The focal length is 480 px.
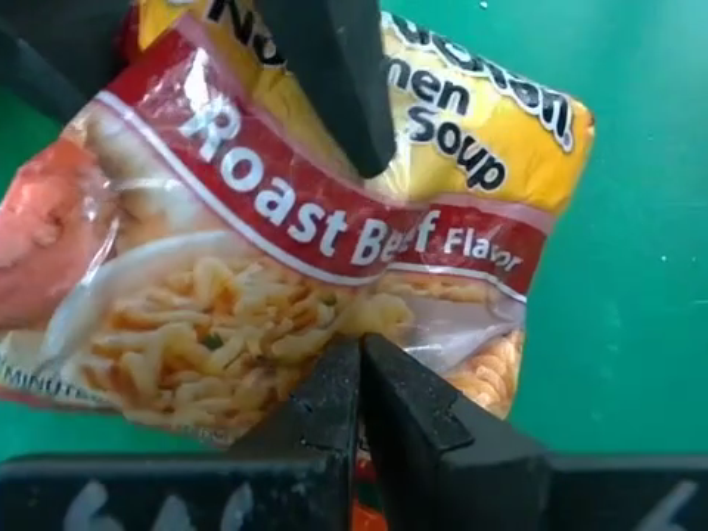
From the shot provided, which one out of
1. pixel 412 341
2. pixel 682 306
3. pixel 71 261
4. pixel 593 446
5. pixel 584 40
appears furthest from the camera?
pixel 584 40

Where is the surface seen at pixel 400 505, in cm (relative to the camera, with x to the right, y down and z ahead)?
(0.7, 3.8, 7.5)

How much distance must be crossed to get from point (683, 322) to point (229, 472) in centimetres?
15.0

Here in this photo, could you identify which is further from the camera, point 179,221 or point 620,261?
point 620,261

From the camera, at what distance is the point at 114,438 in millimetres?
104

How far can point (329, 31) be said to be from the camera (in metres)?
0.067

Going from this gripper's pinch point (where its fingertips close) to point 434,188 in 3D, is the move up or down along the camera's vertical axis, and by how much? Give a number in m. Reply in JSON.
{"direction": "up", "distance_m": 0.035}

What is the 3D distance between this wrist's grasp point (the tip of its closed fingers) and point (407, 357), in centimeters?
2.1

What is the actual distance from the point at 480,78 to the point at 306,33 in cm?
4.3

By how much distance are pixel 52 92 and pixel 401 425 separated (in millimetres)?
85

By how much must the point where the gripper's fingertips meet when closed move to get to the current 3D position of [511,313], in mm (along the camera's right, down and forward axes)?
(35, -9, 3)

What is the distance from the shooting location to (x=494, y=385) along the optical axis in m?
0.105

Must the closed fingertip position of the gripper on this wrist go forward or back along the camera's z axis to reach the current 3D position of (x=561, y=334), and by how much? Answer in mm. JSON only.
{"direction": "forward", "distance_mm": 24}

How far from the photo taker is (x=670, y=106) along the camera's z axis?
0.173 meters

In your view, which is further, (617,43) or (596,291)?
(617,43)

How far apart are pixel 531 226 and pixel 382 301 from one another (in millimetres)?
37

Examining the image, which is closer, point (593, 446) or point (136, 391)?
point (136, 391)

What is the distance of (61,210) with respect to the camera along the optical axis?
0.221ft

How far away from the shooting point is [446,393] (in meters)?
0.077

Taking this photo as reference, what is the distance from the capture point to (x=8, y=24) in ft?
0.249

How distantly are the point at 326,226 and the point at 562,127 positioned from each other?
0.059 metres

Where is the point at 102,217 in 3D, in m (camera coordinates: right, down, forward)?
(-0.038, -0.007, 0.070)

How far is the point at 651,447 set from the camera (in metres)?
0.128

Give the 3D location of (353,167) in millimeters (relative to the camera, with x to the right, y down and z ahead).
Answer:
(0, -17, 82)

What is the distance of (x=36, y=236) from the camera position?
0.066 metres

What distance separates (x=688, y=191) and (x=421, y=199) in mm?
117

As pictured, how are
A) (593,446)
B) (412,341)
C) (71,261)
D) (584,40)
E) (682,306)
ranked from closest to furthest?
1. (71,261)
2. (412,341)
3. (593,446)
4. (682,306)
5. (584,40)
